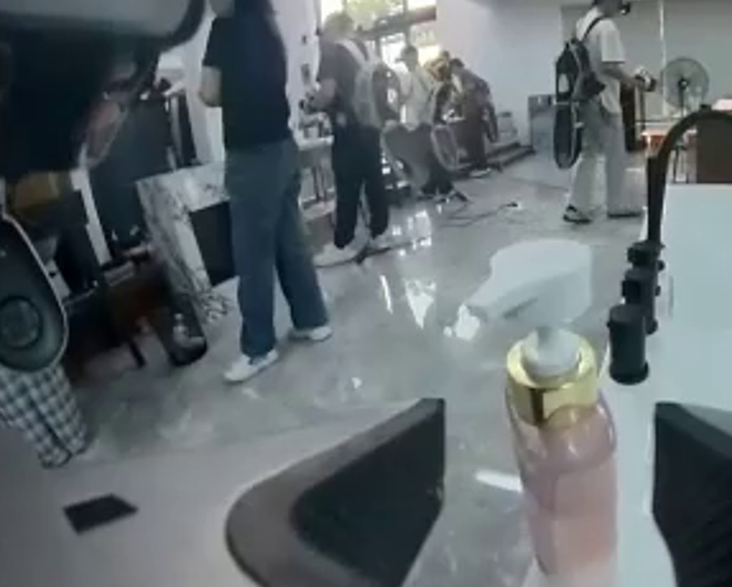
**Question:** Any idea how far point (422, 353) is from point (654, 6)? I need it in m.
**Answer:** 6.052 meters

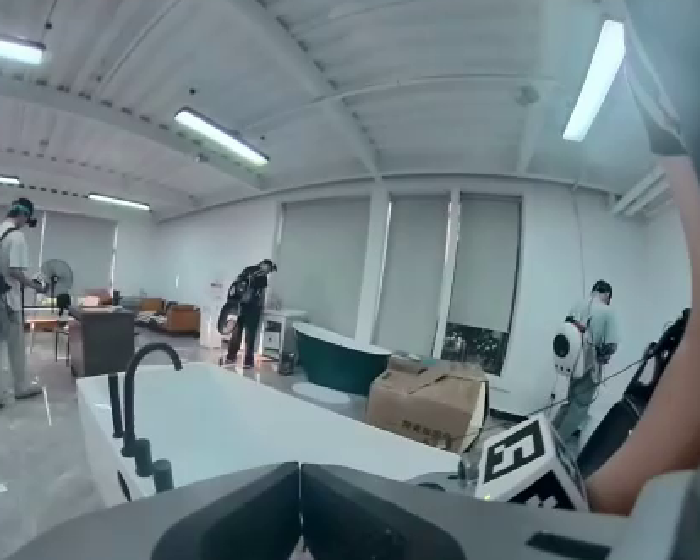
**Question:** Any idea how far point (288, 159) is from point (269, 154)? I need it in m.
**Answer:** 0.291 meters

